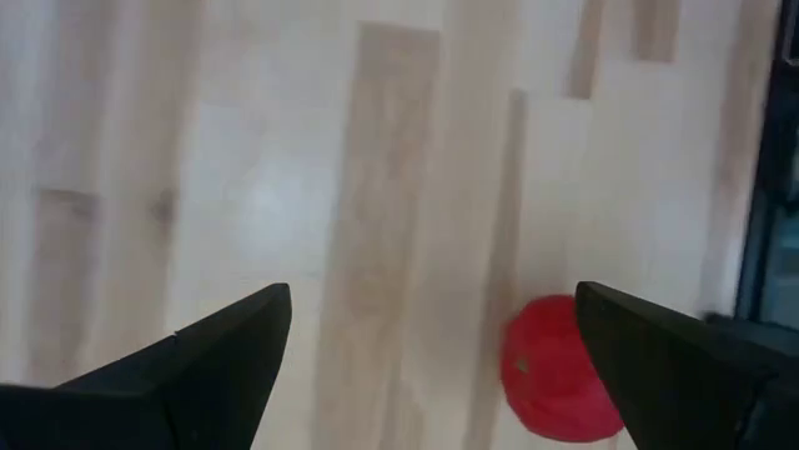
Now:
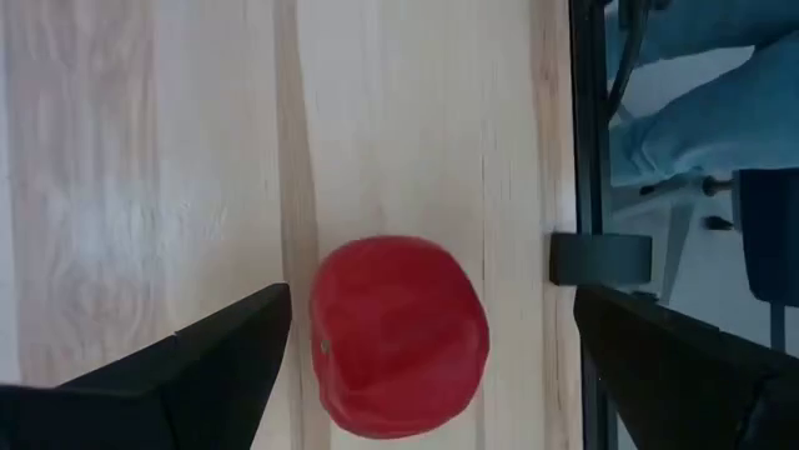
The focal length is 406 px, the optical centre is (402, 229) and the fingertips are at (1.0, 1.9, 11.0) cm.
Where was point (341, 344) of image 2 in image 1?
[536, 366]
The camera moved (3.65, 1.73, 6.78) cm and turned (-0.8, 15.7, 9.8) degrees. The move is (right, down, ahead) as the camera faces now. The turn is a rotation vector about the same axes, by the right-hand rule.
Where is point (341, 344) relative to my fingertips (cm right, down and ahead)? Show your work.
Same point in image 1: (536, 366)
Lens distortion: small
With the camera's turn undone = (536, 366) rotated by (0.8, -15.7, -9.8) degrees = (440, 338)
Shift in x = 440 - 341 = 99 px
Pixels from centre = 440 - 402 = 38 px
Depth = (focal length · move right - pixels from centre · move ahead) / shift = (406 · 3.65 - 38 · 6.78) / 99 = (1481.9 - 257.64) / 99 = 1224.26 / 99 = 12.4 cm
Right of the camera = (x - centre x) · depth / focal length = (341 - 402) · 12.4 / 406 = -1.9 cm
Down from the camera = (y - centre y) · depth / focal length = (344 - 229) · 12.4 / 406 = 3.5 cm
From the fingertips = (right, down, depth) - fingertips = (-1.9, 3.5, 12.4) - (1.0, 1.9, 11.0) = (-2.9, 1.6, 1.4) cm
Between the fingers? no
